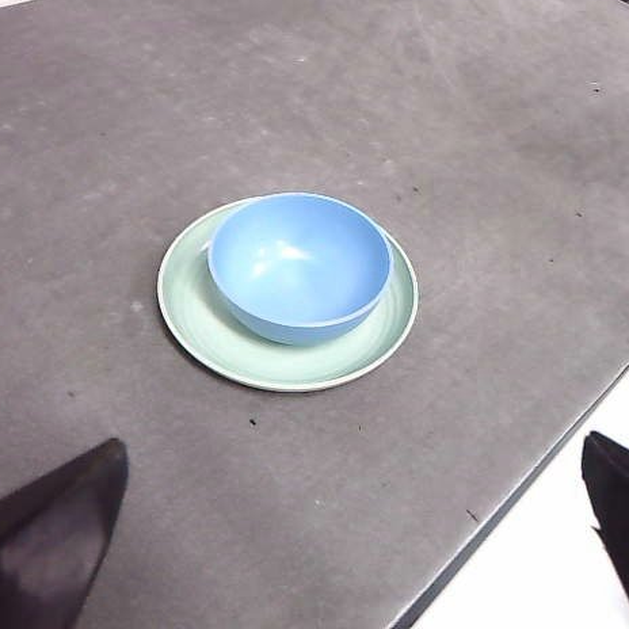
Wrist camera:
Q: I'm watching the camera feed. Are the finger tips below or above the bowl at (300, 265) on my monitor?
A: below
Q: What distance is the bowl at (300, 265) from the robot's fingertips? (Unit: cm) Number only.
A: 39.7
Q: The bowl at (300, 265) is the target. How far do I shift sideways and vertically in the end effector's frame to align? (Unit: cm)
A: left by 4.9; down by 7.7
